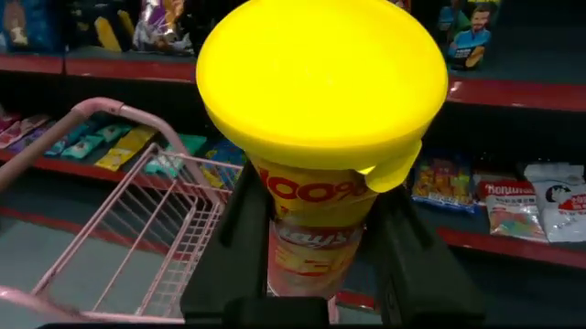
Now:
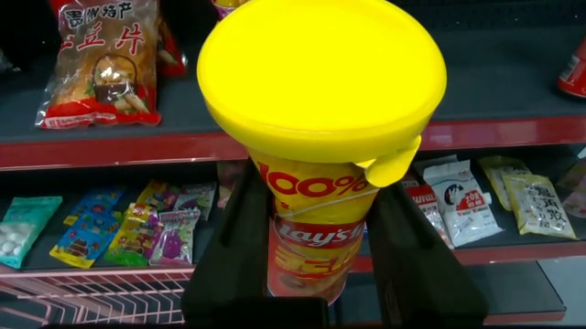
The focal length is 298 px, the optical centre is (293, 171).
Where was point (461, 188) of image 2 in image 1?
[567, 190]
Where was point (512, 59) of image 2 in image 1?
out of view
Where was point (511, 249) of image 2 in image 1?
out of view
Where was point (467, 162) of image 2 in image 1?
[580, 167]
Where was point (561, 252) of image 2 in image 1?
out of view
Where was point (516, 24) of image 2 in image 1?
out of view
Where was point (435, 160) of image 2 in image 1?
[541, 162]
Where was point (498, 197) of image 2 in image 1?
out of view
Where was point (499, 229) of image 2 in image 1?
out of view
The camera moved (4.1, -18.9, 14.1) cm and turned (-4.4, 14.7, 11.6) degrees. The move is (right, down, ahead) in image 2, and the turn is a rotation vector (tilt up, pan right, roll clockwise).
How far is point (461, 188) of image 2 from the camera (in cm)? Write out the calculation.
Same point in image 1: (567, 190)
Lens distortion: small
Corrected for the turn = (567, 190) rotated by (4.4, -14.7, -11.6) degrees = (448, 126)
Shift in y = 126 - 188 = -62 px
Pixels from centre = 126 - 171 = -45 px
Depth = (focal length * move down - pixels from centre * move ahead) / shift = (298 * (-18.9) - (-45) * 14.1) / (-62) = (-5632.2 - (-634.5)) / (-62) = -4997.7 / (-62) = 80.6 cm
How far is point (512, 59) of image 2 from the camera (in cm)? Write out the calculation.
Same point in image 1: out of view, so can't triangulate
Estimated depth ≈ 53.6 cm
